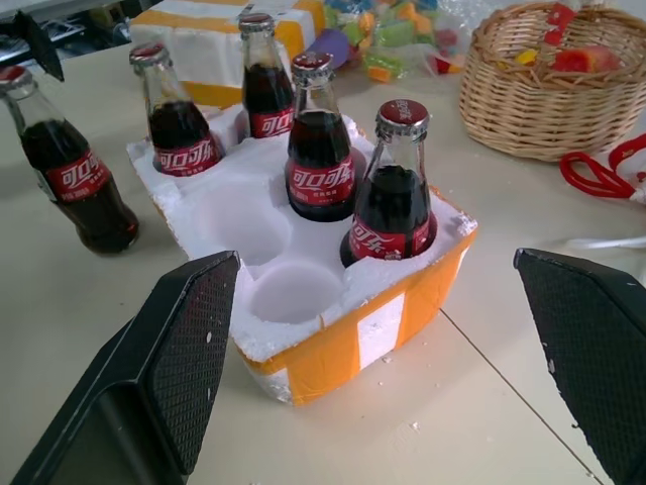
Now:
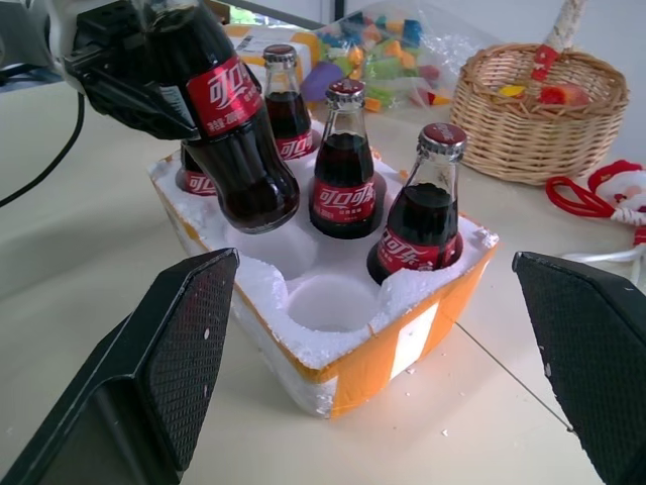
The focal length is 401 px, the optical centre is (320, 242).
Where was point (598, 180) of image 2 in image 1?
[619, 156]
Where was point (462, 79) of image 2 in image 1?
[473, 45]
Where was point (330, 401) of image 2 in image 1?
[287, 391]
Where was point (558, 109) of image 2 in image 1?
[575, 77]
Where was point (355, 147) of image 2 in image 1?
[327, 125]
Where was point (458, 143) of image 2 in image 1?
[418, 123]
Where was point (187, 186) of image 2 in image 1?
[159, 164]
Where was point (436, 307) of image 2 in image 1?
[402, 298]
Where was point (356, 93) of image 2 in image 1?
[321, 67]
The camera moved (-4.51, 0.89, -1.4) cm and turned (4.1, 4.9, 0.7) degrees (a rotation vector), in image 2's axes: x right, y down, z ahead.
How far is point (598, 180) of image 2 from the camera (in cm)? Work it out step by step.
Same point in image 1: (619, 156)
Lens distortion: small
Corrected for the turn = (619, 156) rotated by (-4.1, -4.9, -0.7) degrees = (565, 186)
Parallax in x = 565 - 598 = -33 px
Pixels from centre = 565 - 320 = 245 px
Depth = (focal length × move right - pixels from centre × move ahead) / parallax = (401 × (-4.51) - 245 × (-1.4)) / (-33) = (-1808.51 - (-343)) / (-33) = -1465.51 / (-33) = 44.4 cm
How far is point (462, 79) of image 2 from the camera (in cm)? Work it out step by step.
Same point in image 1: (473, 45)
Lens distortion: small
Corrected for the turn = (473, 45) rotated by (-4.1, -4.9, -0.7) degrees = (429, 83)
Parallax in x = 429 - 462 = -33 px
Pixels from centre = 429 - 320 = 109 px
Depth = (focal length × move right - pixels from centre × move ahead) / parallax = (401 × (-4.51) - 109 × (-1.4)) / (-33) = (-1808.51 - (-152.6)) / (-33) = -1655.91 / (-33) = 50.2 cm
